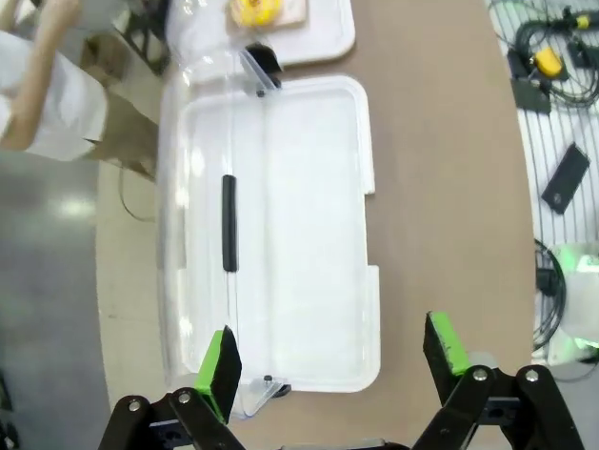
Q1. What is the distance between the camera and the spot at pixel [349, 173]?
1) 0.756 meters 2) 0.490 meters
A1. 2

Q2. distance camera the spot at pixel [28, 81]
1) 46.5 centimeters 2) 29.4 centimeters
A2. 1

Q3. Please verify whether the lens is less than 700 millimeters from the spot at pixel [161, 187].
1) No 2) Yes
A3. 2

